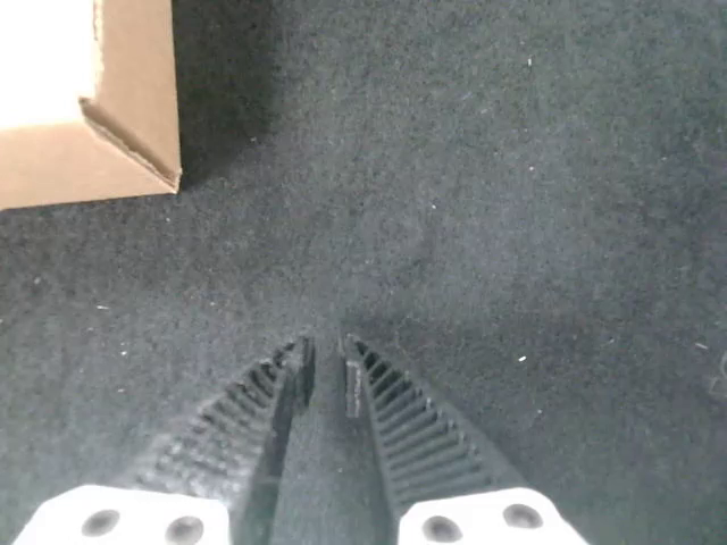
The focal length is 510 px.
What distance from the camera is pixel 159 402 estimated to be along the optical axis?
0.467 feet

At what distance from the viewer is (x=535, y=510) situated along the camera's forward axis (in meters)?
0.075

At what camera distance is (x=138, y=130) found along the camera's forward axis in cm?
11.5

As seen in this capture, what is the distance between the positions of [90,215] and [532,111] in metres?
0.129

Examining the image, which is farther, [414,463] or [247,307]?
[247,307]

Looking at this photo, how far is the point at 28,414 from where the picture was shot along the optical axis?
0.141 metres

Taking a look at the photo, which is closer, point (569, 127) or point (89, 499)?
point (89, 499)

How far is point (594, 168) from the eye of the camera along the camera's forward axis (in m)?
0.146

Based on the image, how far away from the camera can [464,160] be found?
5.80 inches

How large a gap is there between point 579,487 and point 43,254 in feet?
0.528

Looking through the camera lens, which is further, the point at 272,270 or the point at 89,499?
the point at 272,270

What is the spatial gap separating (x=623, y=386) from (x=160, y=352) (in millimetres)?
128

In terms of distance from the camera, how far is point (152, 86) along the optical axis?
12.7 centimetres

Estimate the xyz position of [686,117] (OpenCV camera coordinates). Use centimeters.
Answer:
(9.4, -4.3, 14.8)

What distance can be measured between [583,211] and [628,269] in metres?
0.020

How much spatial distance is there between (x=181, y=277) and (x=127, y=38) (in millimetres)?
62

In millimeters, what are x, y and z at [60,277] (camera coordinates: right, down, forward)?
(-83, 3, 145)

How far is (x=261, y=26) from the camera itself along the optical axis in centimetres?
15.2

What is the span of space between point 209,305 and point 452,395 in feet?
0.237

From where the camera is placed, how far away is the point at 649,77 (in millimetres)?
149

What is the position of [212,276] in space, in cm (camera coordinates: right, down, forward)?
(-4.1, 0.3, 14.5)
